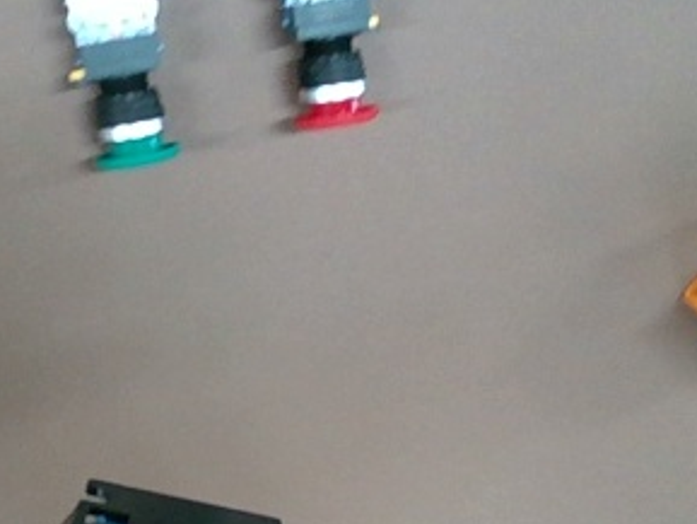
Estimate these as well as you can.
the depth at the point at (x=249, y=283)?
0.449m
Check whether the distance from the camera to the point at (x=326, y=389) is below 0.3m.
no
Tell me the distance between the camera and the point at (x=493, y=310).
0.485m
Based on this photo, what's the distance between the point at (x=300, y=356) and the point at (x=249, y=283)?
0.047m
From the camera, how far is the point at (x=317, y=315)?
0.462m
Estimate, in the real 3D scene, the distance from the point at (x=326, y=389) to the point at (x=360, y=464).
0.049m
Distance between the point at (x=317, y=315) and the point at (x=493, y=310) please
0.091m
